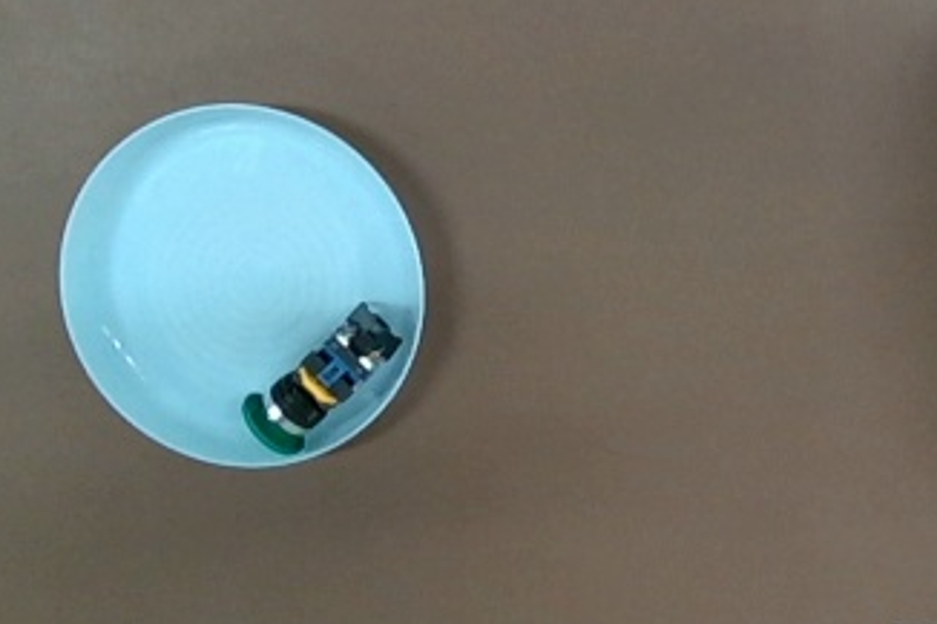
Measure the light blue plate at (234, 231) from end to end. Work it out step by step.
Real size ~ 18.5 cm
Endpoints: (242, 104), (242, 467)
Size in the image = 467 - 104 = 363 px
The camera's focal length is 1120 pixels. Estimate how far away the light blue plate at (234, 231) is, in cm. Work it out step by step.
Distance = focal length * real size / size in the image = 1120 * 18.5 / 363 = 57.1 cm
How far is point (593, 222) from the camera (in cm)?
56.3
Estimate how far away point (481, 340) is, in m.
0.573
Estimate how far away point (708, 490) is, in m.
0.581
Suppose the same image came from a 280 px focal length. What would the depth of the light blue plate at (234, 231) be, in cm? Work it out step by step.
Distance = focal length * real size / size in the image = 280 * 18.5 / 363 = 14.3 cm
